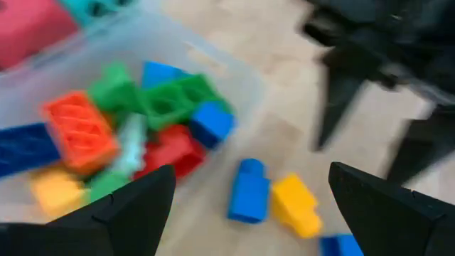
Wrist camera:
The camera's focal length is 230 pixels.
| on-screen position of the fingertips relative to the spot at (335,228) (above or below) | Above |
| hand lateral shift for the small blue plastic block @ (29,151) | Left by 15.2 cm |
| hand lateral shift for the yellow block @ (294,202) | Right by 5.1 cm |
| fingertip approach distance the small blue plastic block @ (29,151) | 5.0 cm |
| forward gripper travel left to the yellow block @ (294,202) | 8.5 cm |
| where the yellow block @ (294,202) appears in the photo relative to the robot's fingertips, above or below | Below |
